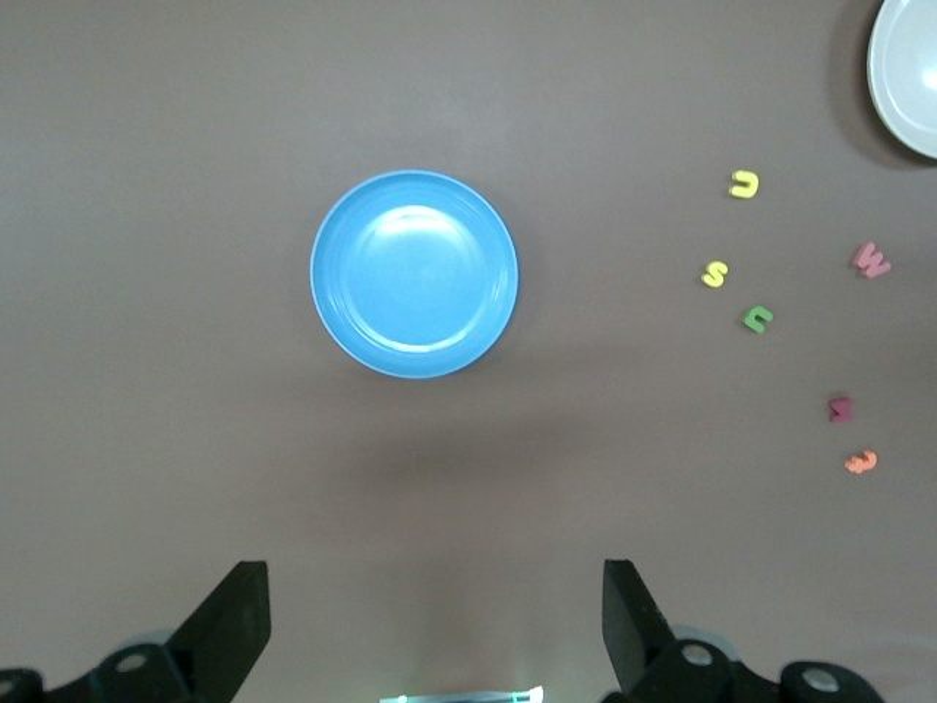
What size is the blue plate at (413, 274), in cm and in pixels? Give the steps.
True size ≈ 19.9 cm
Opposite edges: (309, 274), (519, 274)
Size in pixels = 519 − 309 = 210 px
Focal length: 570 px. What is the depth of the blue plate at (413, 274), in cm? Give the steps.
Depth = focal length × true size ÷ size in pixels = 570 × 19.9 ÷ 210 = 54.0 cm
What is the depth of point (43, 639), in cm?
63.8
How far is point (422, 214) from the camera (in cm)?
54.6
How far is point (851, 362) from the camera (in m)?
0.595
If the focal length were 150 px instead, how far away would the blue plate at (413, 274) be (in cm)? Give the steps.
Depth = focal length × true size ÷ size in pixels = 150 × 19.9 ÷ 210 = 14.2 cm
